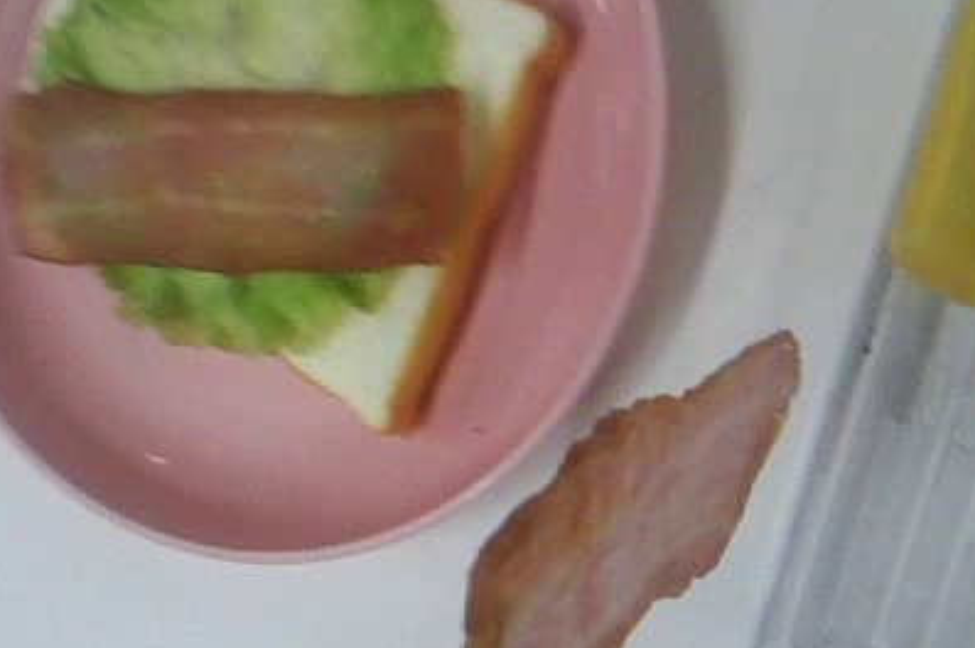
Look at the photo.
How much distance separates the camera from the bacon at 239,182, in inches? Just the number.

11.8

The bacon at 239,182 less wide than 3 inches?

yes

